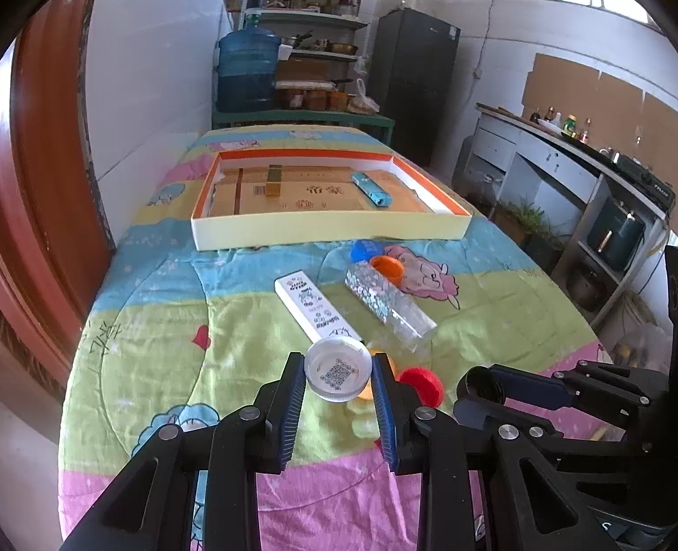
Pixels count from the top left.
Estimate the distance between the camera and the point at 251,252. Tell me briefly.
Answer: Roughly 23.5 centimetres.
Estimate the distance between the camera and the point at 183,332. Tell me briefly.
Answer: Roughly 16.3 centimetres.
Estimate the distance between the camera and the point at 539,355. Tell me briefly.
Answer: Roughly 18.6 centimetres.
Estimate the distance between the camera and the point at 462,100. Tell me briefly.
Answer: Roughly 189.1 centimetres.
Estimate the distance between the camera and the point at 236,194. Tell me briefly.
Answer: Roughly 31.1 centimetres.
Estimate the distance between the camera and the point at 326,286. Tell me briefly.
Answer: Roughly 21.9 centimetres.
